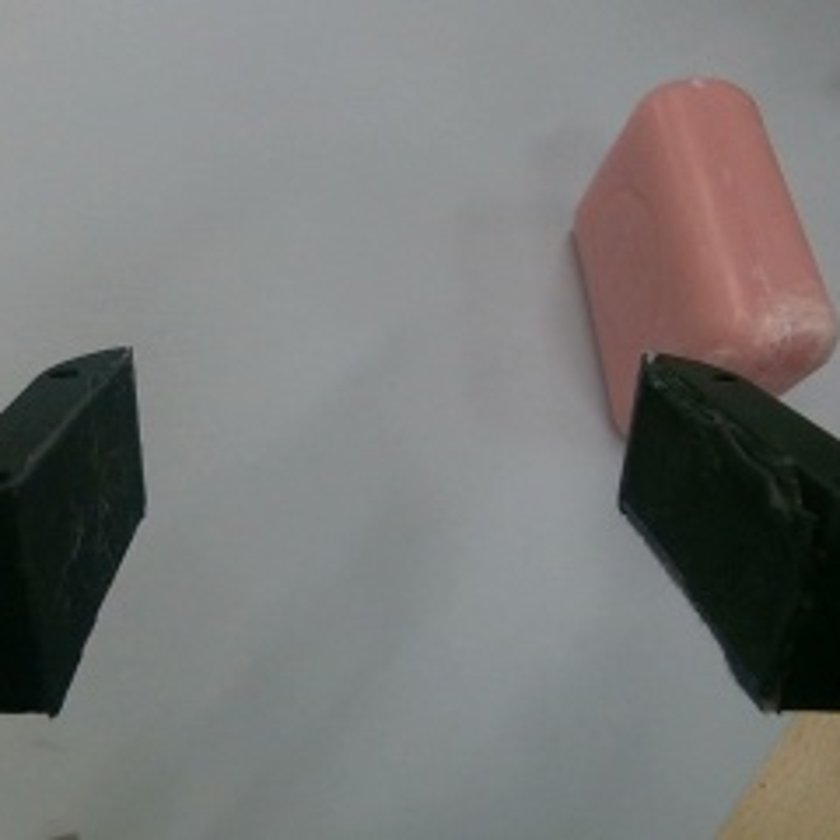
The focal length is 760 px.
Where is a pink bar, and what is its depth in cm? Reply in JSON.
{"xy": [705, 288], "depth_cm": 15.8}
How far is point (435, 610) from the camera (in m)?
0.17
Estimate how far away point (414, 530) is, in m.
0.18
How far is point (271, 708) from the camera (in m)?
0.16
